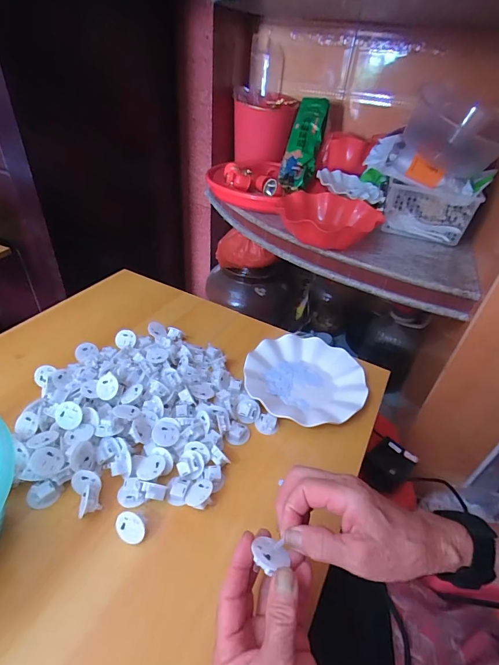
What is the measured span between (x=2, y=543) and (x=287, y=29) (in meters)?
1.297

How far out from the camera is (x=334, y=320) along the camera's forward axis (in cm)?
137.8

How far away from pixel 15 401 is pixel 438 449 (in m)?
0.877

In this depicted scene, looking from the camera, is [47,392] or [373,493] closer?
[373,493]

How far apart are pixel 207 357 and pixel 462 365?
20.87 inches

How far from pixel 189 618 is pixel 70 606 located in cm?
10.5

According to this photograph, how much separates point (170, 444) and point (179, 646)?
186 millimetres

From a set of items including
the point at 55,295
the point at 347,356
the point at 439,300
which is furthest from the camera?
the point at 55,295

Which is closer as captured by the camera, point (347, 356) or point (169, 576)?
point (169, 576)

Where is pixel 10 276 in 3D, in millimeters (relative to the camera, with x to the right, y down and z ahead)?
(-618, -145, 921)

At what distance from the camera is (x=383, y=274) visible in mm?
711

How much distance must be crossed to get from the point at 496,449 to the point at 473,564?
639 millimetres

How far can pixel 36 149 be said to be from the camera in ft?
3.406

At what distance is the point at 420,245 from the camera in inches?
32.53

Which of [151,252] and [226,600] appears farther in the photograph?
[151,252]

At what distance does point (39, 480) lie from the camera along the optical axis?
0.384 metres

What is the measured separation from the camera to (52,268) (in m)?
0.818

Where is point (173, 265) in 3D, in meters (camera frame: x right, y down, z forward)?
(-0.298, -0.262, 1.393)

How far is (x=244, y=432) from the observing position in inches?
18.34

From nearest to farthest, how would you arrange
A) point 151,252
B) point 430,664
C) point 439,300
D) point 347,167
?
point 430,664 < point 439,300 < point 347,167 < point 151,252

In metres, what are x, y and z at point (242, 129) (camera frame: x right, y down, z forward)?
(-0.023, -0.652, 1.143)

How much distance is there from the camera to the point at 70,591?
32.5 centimetres

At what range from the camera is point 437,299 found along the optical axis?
0.689 metres
